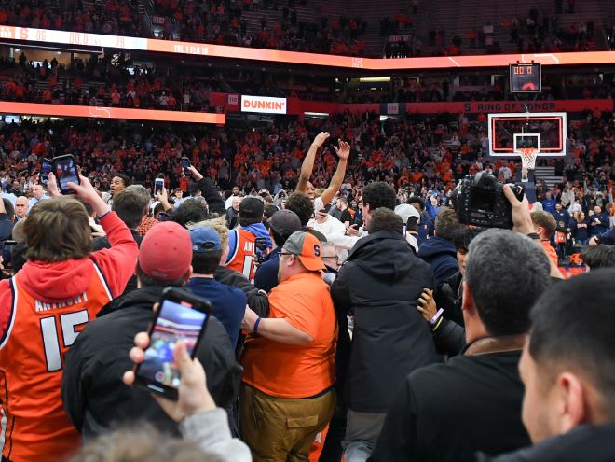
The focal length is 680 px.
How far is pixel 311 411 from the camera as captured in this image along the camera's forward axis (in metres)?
3.86

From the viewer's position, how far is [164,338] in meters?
1.80

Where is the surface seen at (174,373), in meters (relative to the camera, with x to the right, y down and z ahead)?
(-0.34, 0.37, 1.74)

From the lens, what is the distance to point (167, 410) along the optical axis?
177 cm

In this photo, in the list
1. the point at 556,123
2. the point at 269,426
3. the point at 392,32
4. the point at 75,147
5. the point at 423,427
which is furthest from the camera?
the point at 392,32

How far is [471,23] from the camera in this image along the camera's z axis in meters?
36.0

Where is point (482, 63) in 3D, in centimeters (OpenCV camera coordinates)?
(815, -778, 3166)

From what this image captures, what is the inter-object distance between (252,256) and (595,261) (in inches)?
99.7

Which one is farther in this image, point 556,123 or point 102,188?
point 556,123

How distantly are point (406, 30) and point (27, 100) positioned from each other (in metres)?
19.9

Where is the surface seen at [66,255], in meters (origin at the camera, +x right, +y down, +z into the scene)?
(-1.04, 0.10, 2.92)

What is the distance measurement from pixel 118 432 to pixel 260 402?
2739 mm

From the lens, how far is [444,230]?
4.57 m

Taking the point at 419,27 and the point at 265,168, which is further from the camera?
the point at 419,27

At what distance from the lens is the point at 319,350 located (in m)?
3.87

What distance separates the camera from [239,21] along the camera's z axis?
1335 inches

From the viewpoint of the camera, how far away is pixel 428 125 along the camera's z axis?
3222cm

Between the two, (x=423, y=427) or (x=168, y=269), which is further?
(x=168, y=269)

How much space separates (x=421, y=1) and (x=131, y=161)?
1971 cm

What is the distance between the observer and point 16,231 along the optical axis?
437 centimetres

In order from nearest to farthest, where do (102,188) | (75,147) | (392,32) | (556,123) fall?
(102,188) < (556,123) < (75,147) < (392,32)

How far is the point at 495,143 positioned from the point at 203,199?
2038 centimetres

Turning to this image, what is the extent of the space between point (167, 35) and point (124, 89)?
121 inches
